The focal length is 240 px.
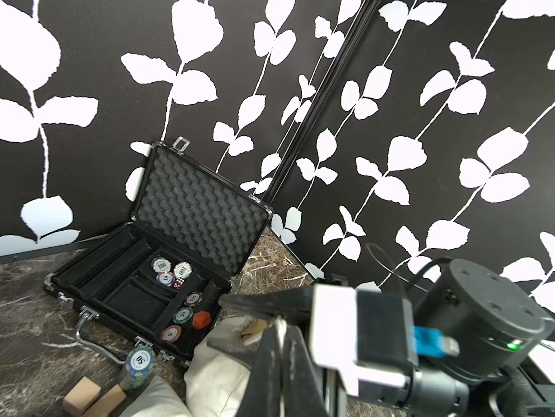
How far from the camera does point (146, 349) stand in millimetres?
392

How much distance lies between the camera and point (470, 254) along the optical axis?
629 mm

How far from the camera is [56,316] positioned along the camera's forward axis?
42.8 centimetres

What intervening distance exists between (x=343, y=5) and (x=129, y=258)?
82.2 centimetres

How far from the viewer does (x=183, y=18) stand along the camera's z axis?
42.3cm

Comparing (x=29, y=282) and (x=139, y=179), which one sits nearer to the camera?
(x=29, y=282)

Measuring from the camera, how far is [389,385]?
0.18 m

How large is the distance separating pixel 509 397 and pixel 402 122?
652 mm

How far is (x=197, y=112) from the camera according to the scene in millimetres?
561

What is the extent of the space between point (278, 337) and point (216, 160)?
0.66 m

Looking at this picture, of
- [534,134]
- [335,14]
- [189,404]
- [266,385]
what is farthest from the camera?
[335,14]

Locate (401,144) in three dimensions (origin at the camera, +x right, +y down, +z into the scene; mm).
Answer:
(364, -177, 698)

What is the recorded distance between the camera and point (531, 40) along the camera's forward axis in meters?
0.51

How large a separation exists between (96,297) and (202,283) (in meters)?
0.21

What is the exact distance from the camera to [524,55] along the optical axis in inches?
20.49

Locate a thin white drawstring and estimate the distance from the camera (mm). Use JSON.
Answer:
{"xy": [281, 336], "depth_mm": 87}

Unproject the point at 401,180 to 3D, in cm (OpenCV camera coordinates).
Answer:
(37.0, -7.9, 70.8)

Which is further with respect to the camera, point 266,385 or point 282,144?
point 282,144
